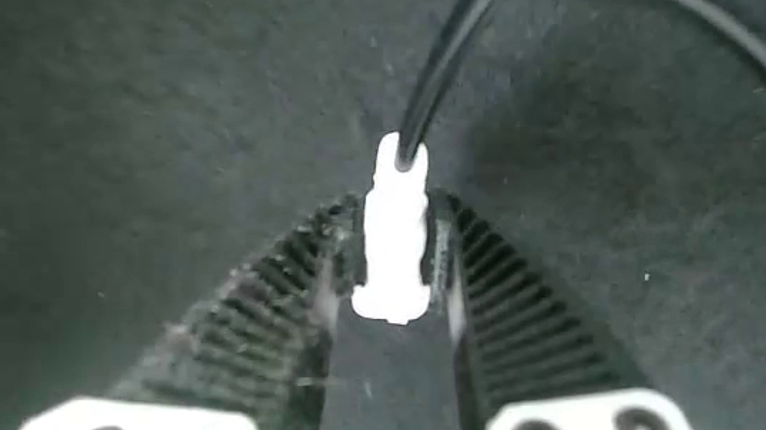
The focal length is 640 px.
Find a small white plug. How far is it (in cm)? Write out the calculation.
Position in the image: (393, 242)
Edges: (386, 321), (408, 169)
Size in pixels = sqrt((408 - 386)**2 + (321 - 169)**2) = 154 px
True size ~ 3.1 cm
Depth = focal length * true size / size in pixels = 640 * 3.1 / 154 = 12.9 cm
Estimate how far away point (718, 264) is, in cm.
16.6
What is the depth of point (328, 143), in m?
0.158
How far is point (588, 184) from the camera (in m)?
0.158
